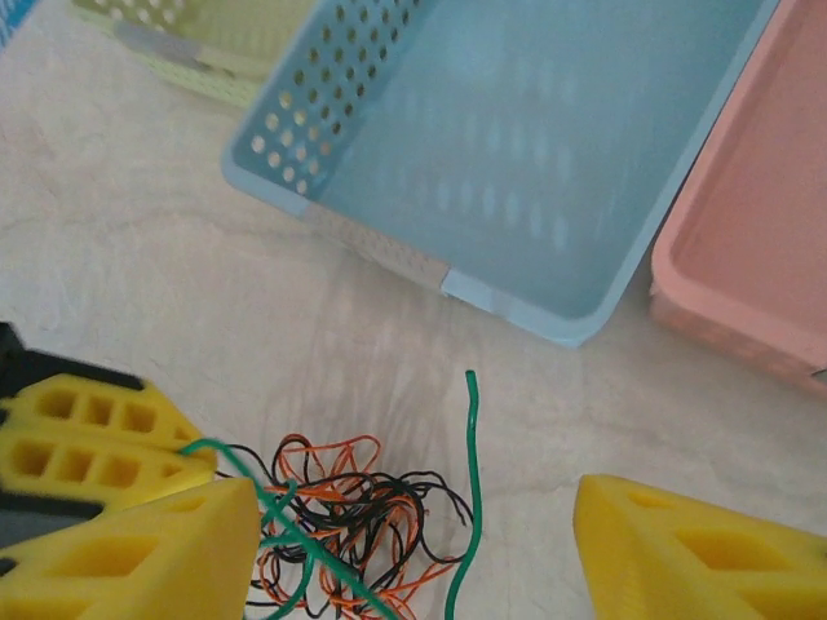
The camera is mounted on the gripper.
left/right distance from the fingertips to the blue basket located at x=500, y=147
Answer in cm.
5.5 cm to the right
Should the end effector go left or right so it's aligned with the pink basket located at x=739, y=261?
right
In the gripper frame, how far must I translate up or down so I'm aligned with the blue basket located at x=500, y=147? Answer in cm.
2.5 cm up
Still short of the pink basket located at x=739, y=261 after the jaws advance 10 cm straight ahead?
yep
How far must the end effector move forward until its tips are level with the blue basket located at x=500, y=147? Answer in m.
0.256 m
